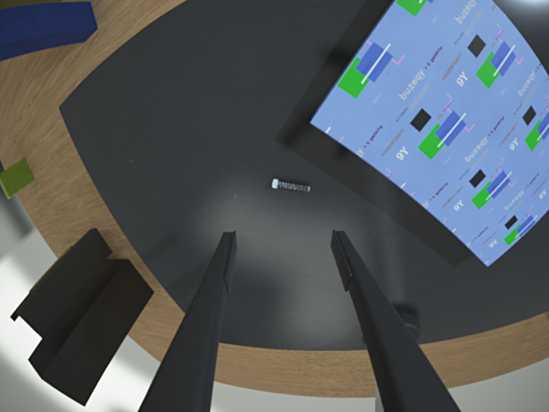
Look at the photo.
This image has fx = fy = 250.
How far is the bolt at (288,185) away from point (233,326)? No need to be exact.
31 cm.

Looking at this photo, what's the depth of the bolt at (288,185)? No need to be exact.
22 cm.

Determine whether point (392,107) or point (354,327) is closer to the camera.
Point (392,107).

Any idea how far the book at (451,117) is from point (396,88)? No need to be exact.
5 cm.

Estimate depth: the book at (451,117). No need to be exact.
14 cm.

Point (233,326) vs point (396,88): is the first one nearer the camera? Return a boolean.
False

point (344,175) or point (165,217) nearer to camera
Point (344,175).

